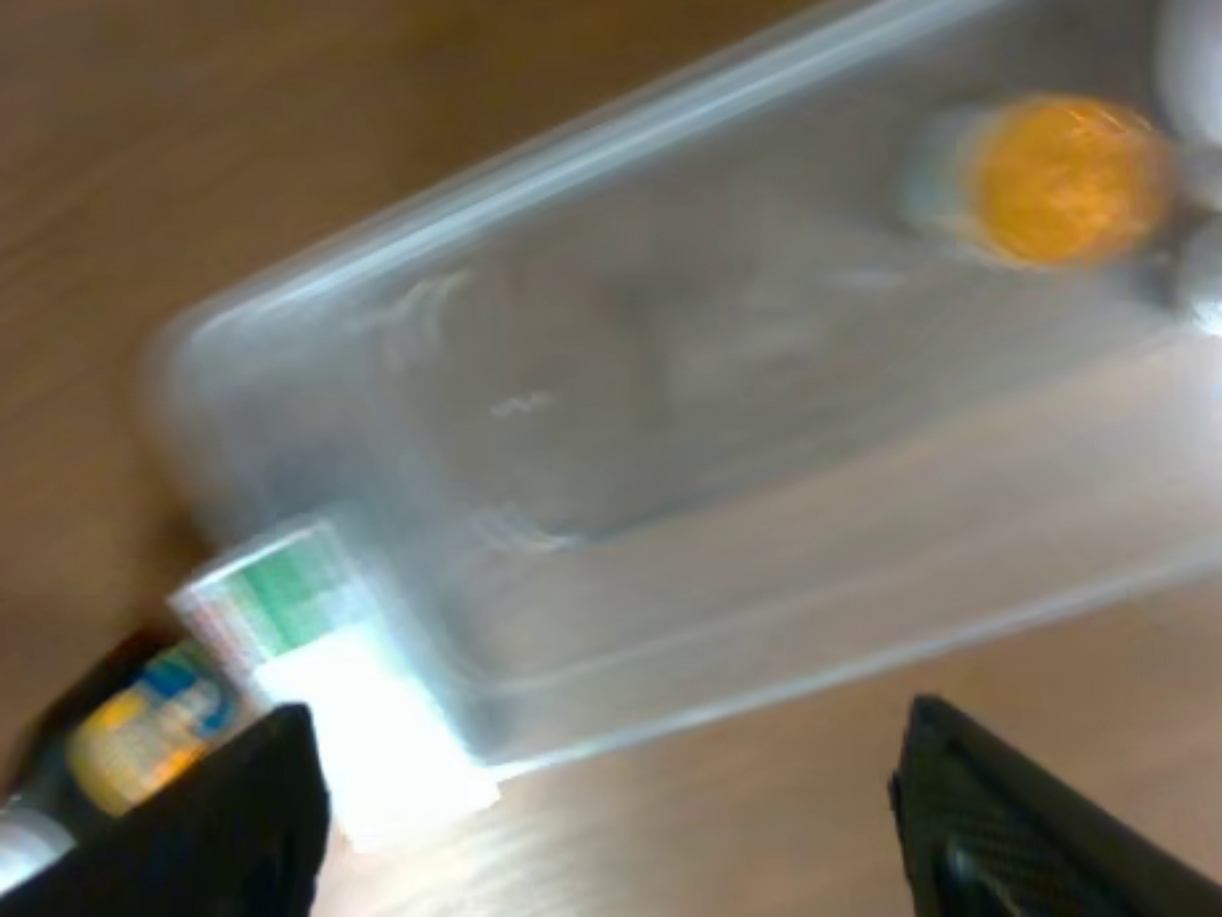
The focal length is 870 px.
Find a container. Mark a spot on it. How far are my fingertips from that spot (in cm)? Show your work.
Where the fingertips would meet: at (610, 747), depth ≈ 9.5 cm
Container: at (731, 450), depth ≈ 28.6 cm
Ahead = object depth − fingertip depth = 28.6 − 9.5 = 19.1 cm
Right of the fingertips ≈ 3.8 cm
Down from the fingertips ≈ -3.1 cm
Total distance = √(ahead² + right² + down²) = √(19.1² + 3.8² + (-3.1)²) = 19.7 cm
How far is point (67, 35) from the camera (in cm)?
26.3
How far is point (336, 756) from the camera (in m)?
0.304
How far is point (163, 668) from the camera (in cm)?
31.5
